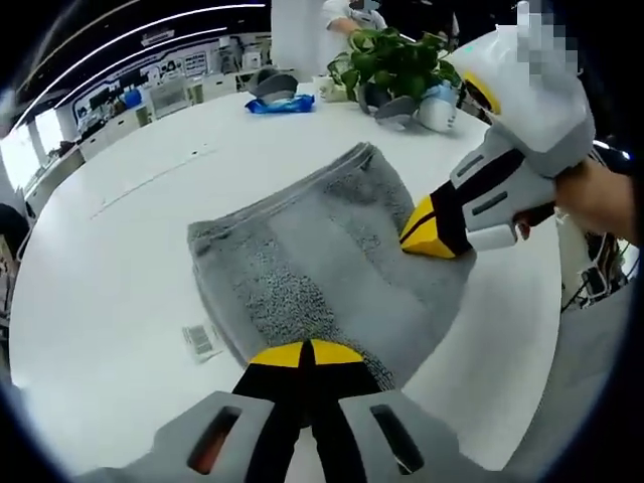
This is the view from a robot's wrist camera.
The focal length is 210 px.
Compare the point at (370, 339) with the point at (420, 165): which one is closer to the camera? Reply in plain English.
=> Looks like the point at (370, 339).
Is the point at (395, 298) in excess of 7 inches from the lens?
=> No
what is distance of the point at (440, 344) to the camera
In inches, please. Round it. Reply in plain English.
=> Close to 5 inches.
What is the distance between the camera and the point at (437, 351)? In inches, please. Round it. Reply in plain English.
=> Roughly 5 inches from the viewpoint.
